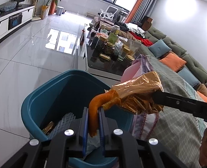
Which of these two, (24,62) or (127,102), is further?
(24,62)

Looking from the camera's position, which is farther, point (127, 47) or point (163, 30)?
point (163, 30)

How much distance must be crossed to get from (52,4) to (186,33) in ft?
11.740

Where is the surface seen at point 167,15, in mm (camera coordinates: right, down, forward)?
(1850, -1879, 2401)

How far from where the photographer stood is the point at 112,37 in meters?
1.131

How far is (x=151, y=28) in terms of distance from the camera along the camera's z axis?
2685 mm

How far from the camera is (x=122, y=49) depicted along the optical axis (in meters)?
1.015

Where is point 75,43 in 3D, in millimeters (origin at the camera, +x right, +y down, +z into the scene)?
(-493, -731, 1904)

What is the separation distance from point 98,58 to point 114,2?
14.150ft

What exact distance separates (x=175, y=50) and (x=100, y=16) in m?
2.846

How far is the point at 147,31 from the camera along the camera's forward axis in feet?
8.921

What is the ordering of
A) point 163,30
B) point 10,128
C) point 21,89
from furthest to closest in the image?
point 163,30
point 21,89
point 10,128

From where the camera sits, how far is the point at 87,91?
29.1 cm

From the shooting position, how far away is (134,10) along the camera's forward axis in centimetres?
301.5

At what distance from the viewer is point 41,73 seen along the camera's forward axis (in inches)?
42.71

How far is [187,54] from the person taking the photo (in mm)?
1678

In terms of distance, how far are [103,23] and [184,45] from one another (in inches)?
70.67
